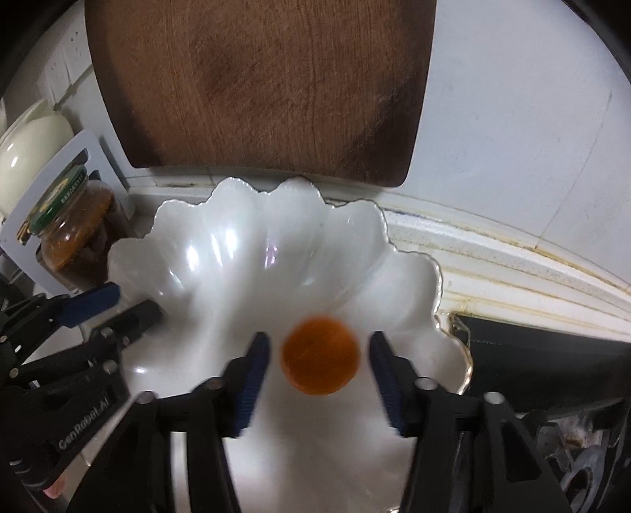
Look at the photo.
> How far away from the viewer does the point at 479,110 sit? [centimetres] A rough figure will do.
10
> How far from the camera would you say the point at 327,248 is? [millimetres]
195
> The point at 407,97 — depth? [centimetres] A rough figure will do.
9
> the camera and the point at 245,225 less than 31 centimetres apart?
yep
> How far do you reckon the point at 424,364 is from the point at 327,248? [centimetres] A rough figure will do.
11
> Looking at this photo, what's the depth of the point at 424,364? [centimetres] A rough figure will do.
13
